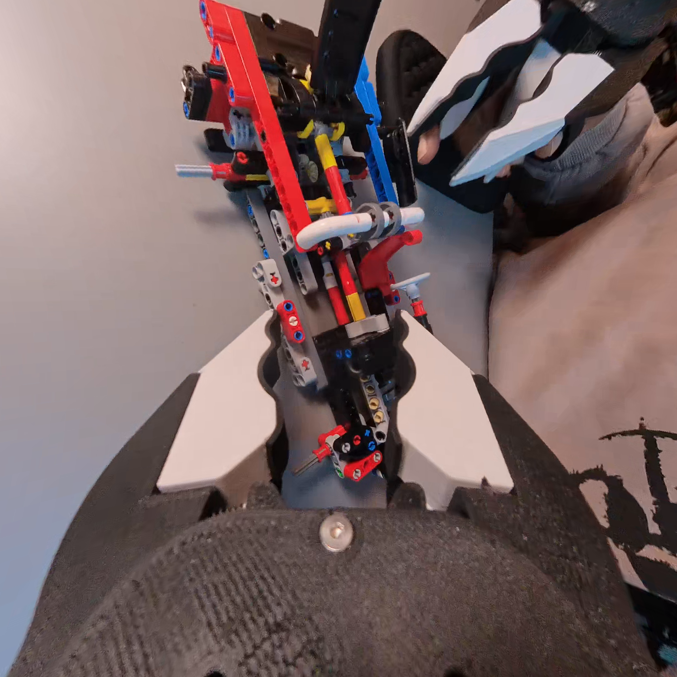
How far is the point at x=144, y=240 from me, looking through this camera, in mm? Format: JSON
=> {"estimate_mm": 133}
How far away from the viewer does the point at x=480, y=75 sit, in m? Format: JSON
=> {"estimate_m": 0.161}
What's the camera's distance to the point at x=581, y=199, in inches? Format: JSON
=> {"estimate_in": 11.1}
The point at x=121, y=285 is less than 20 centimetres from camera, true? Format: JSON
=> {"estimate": true}
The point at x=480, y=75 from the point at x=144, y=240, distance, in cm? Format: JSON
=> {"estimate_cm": 20.1}
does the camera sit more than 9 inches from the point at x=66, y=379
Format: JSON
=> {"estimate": false}
